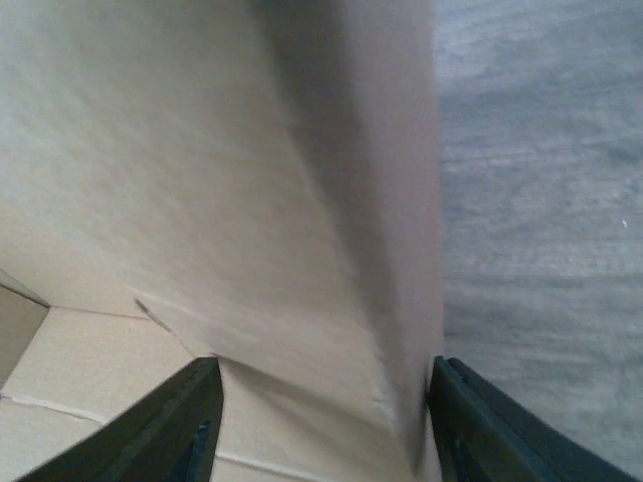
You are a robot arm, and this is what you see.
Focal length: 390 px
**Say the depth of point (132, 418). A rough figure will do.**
64 millimetres

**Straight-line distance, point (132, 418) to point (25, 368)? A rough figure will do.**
247 millimetres

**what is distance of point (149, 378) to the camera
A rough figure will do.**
218 millimetres

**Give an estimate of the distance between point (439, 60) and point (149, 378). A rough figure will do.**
297 millimetres

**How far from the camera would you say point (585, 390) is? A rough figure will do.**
157 millimetres

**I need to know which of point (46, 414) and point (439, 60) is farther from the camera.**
point (439, 60)

